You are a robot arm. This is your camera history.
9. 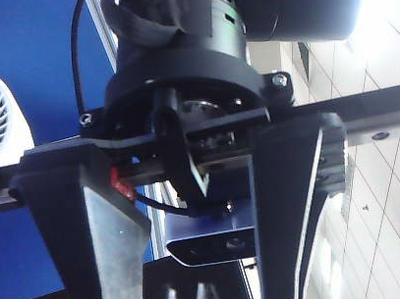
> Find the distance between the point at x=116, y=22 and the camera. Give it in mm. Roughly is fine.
168
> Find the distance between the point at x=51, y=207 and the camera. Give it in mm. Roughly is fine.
149
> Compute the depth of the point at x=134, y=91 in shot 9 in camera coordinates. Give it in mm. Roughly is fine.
165
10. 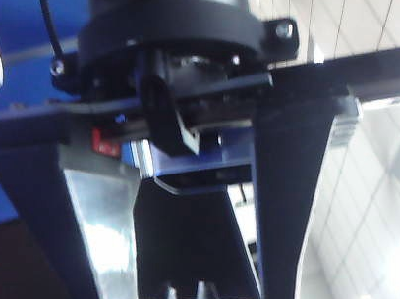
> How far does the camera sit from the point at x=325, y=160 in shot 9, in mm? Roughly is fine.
150
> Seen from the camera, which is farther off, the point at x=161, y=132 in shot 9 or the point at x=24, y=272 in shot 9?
point at x=24, y=272 in shot 9
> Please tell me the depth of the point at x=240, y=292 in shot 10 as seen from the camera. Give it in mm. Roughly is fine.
391
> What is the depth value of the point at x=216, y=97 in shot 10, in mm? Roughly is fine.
142
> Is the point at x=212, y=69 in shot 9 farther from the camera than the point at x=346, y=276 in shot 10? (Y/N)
N
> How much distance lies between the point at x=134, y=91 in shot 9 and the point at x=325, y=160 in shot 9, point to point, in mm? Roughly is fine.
73
